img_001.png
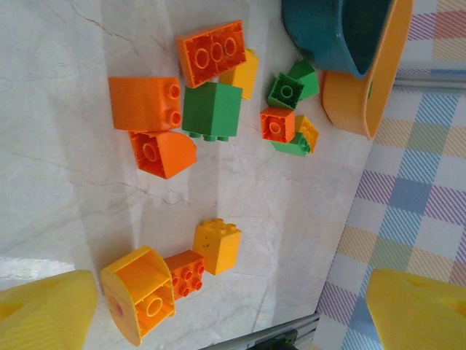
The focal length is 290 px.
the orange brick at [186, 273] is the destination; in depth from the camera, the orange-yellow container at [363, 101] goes closer
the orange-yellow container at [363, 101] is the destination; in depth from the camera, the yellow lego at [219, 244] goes farther
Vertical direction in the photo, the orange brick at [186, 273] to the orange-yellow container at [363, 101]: up.
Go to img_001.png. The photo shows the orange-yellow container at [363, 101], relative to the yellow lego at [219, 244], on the right.
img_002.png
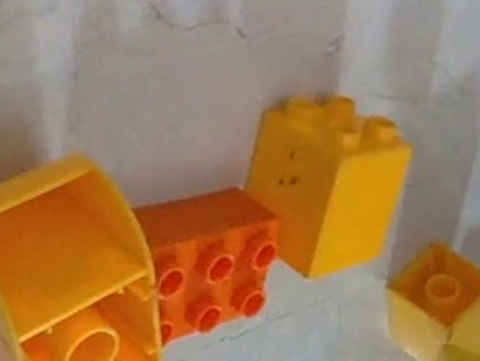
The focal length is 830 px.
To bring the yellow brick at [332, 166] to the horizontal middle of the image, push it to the left.
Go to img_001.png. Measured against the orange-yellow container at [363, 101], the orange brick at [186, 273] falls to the left in the image.
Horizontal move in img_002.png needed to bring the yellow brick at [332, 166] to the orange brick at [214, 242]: left.
